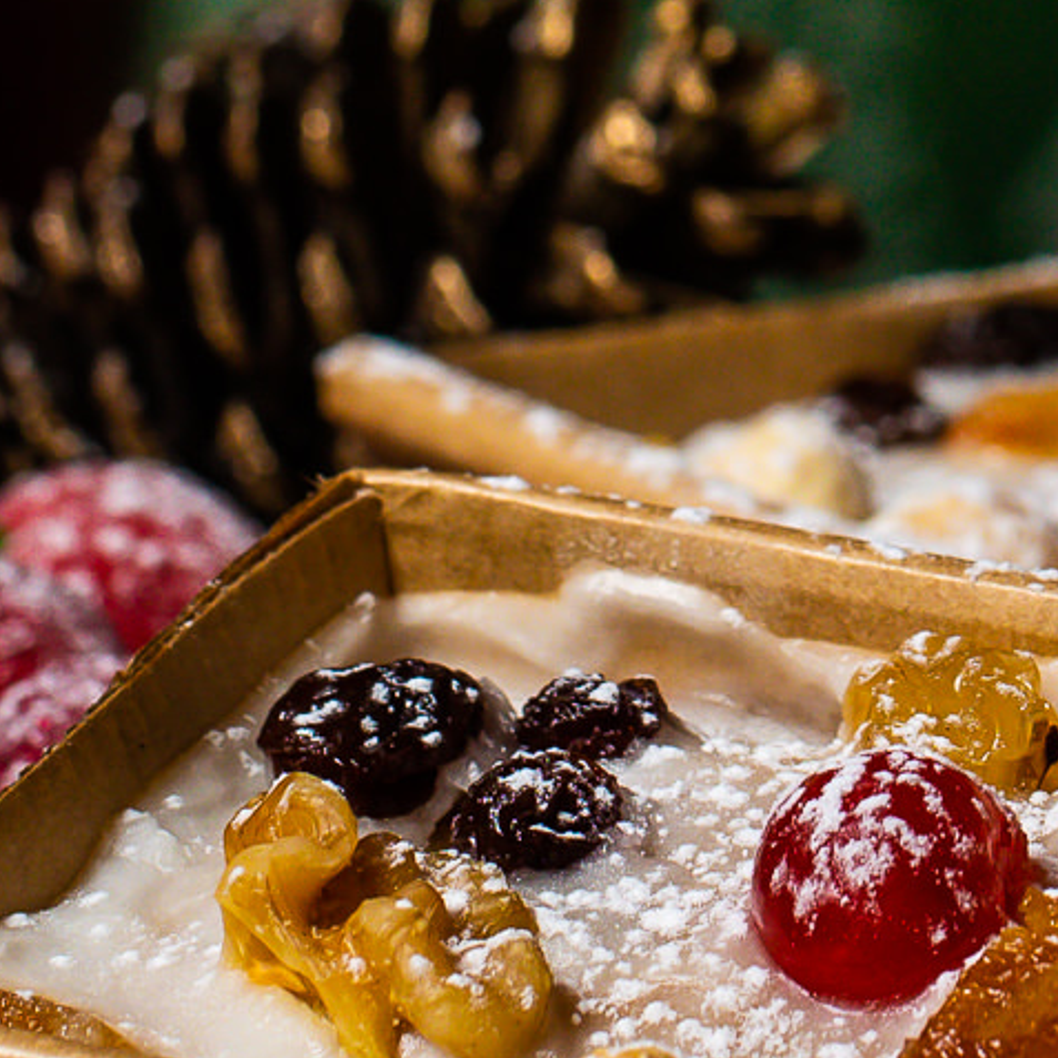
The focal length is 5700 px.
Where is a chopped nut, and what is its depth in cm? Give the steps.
Pixel: (380, 932)
Edge pixels: (225, 839), (544, 1025)
Size in pixels = sqrt((544 - 225)^2 + (1025 - 839)^2) = 369 px
Actual size ≈ 2.5 cm
Depth = focal length * actual size / size in pixels = 5700 * 2.5 / 369 = 38.6 cm
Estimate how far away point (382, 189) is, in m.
0.556
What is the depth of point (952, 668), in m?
0.406
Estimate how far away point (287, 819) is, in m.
0.395
